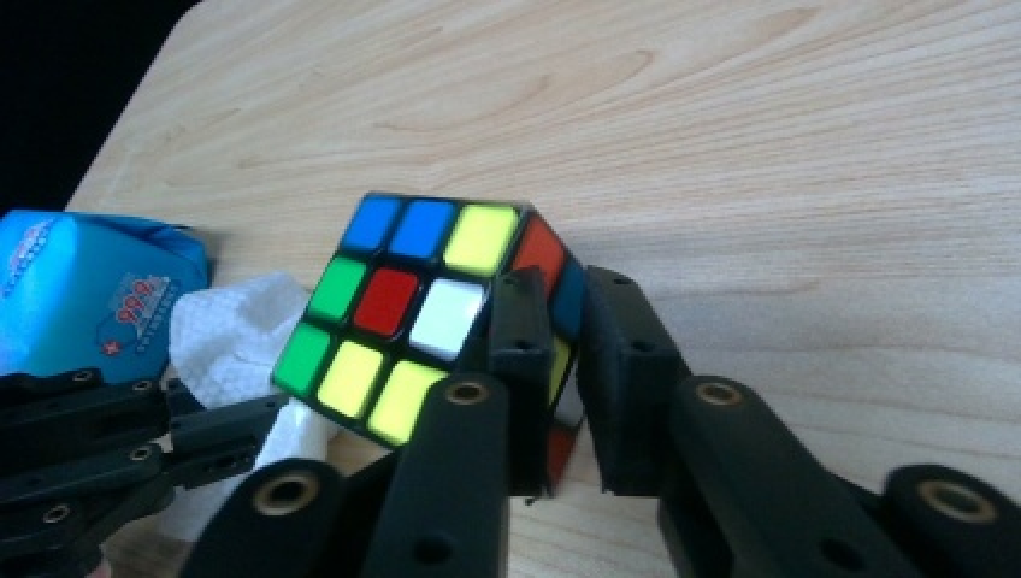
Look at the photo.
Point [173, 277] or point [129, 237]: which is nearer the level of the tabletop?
Point [173, 277] is lower.
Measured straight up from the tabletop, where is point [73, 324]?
Its height is 4.7 centimeters.
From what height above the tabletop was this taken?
The camera is at 13.4 centimeters.
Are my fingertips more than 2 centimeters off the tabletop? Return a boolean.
true
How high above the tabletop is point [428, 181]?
It's 0.0 centimeters up.
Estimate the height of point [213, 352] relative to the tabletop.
Its height is 4.5 centimeters.
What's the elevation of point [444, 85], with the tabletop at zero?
Its height is 0.0 centimeters.
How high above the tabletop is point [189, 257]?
Its height is 1.6 centimeters.
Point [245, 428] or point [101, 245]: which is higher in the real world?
It's point [101, 245].
